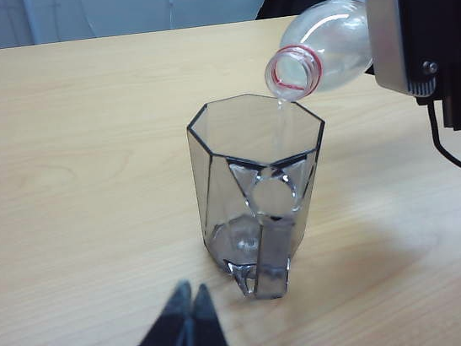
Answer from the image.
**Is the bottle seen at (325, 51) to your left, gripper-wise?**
nope

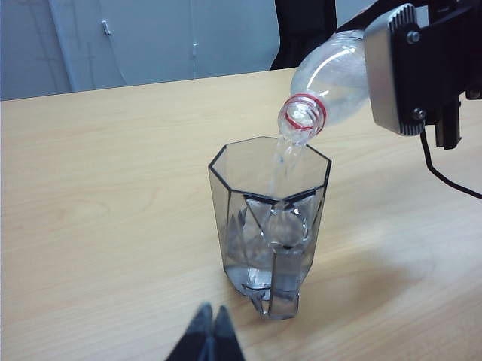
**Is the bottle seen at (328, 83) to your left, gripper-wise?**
nope

